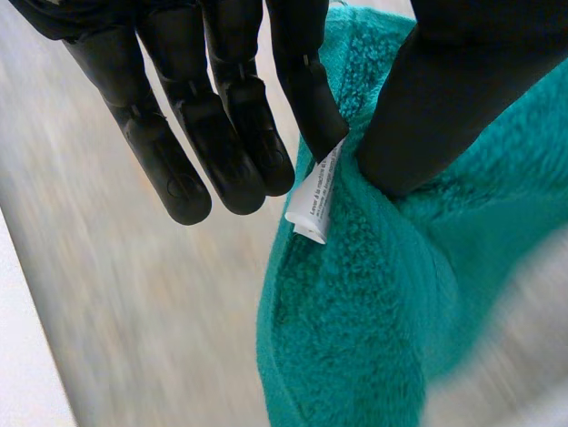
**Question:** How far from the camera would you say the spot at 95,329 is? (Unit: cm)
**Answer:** 52.2 centimeters

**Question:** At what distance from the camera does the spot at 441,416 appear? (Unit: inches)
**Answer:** 20.0 inches

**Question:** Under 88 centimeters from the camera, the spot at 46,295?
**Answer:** Yes

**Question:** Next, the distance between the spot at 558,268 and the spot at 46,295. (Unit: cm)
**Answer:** 79.6 centimeters

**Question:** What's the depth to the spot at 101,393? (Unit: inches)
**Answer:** 19.7 inches

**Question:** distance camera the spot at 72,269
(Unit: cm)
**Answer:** 54.4 centimeters

